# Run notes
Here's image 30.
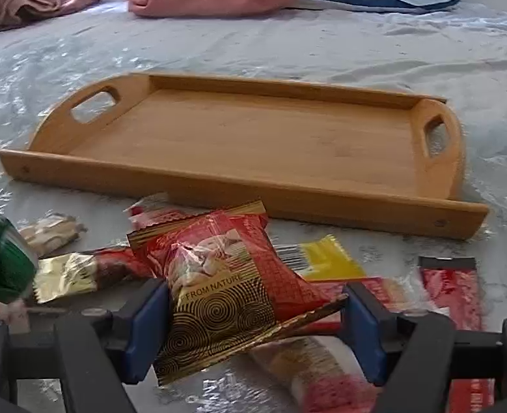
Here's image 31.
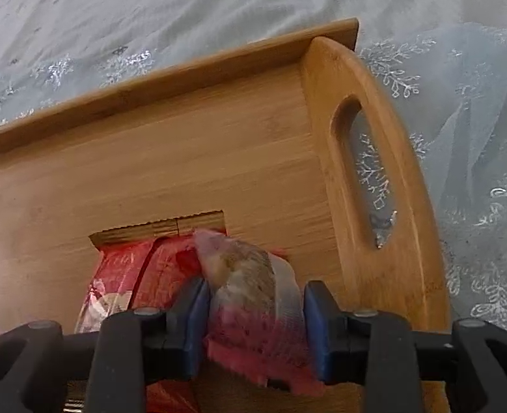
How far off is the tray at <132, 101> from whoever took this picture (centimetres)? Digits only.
30.5
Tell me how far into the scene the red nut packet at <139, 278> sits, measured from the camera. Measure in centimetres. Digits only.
15.9
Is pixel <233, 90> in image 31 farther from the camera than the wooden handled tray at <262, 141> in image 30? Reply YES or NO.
NO
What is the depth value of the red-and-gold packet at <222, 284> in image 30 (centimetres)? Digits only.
13.7
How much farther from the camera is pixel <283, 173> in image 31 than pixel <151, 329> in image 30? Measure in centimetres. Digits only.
12.5
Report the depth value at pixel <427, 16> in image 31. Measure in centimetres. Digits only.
28.9
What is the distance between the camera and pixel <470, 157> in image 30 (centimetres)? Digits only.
37.9
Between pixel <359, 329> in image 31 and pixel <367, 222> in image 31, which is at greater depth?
pixel <367, 222> in image 31
